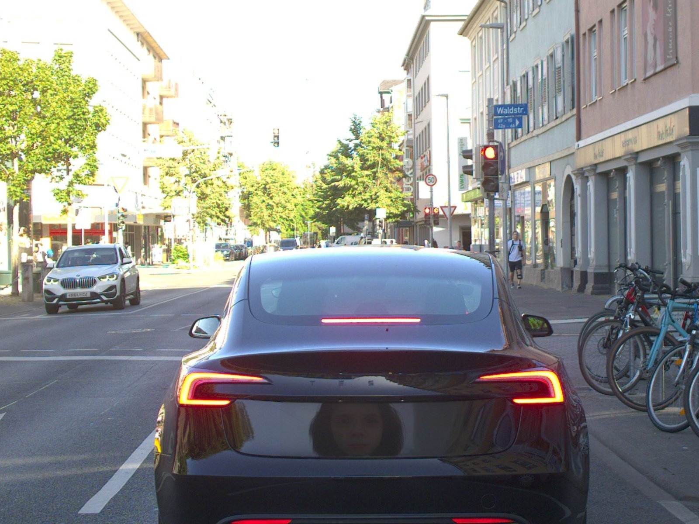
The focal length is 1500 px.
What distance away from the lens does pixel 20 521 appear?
8.21 m

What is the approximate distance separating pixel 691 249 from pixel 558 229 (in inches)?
734

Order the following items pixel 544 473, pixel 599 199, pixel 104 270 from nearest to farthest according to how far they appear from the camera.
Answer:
pixel 544 473
pixel 104 270
pixel 599 199

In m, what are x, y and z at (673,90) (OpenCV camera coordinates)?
(6.49, -3.42, 29.93)

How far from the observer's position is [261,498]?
569 centimetres

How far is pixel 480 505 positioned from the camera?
5.71 meters

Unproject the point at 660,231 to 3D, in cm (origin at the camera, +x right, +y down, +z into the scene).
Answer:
(671, -66, 3220)

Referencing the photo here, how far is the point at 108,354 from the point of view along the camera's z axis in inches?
771

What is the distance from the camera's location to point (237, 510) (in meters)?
5.74

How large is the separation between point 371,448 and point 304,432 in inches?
10.8

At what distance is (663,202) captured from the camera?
32168 millimetres

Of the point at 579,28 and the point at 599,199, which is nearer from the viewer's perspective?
the point at 599,199

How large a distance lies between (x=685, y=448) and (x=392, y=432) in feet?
17.7

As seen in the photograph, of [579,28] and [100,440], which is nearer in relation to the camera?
[100,440]

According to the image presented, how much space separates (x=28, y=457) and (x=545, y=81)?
129 feet

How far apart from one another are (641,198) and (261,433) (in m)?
27.7

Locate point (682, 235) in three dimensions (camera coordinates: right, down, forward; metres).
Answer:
(6.68, -0.53, 30.01)

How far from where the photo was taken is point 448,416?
5.72m

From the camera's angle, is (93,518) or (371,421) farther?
(93,518)

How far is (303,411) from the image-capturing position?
19.1ft

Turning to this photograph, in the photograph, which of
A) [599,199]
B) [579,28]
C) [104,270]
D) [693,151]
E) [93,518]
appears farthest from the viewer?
[579,28]

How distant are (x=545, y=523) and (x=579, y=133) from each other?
36878 mm

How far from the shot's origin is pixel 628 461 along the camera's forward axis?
9.89 metres
